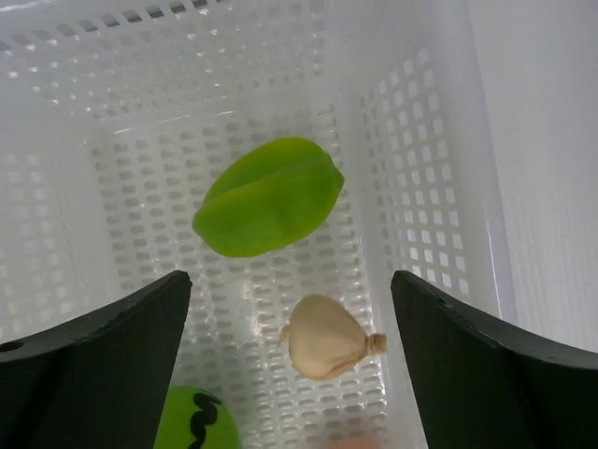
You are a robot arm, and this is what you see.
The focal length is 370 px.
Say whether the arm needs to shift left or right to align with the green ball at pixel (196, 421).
Left
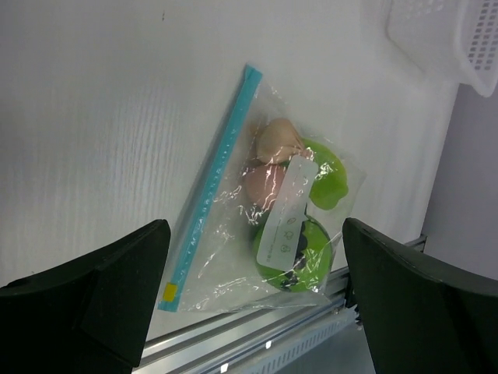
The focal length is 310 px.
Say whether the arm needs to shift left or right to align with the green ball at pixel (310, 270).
Right
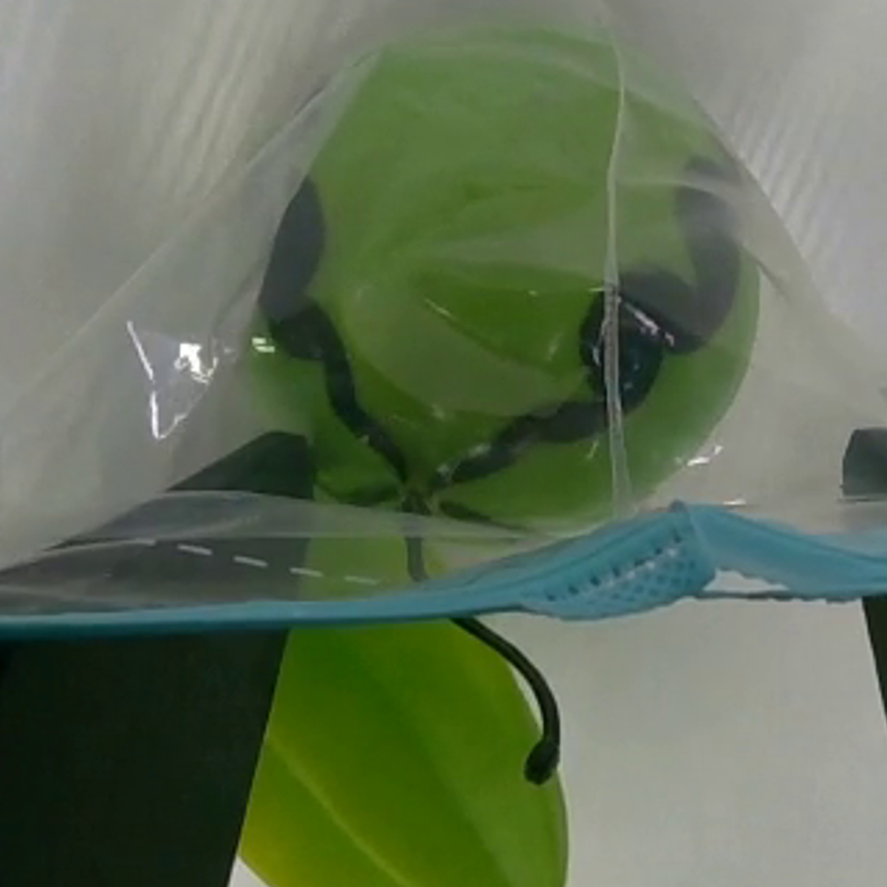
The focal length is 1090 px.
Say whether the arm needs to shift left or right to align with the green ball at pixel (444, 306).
Left
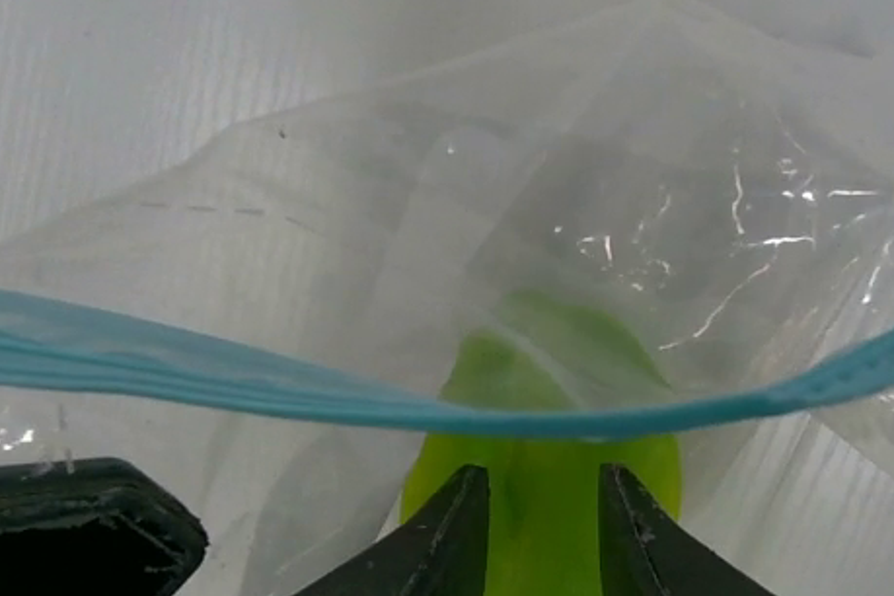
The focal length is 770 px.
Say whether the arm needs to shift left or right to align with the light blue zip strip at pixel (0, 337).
Left
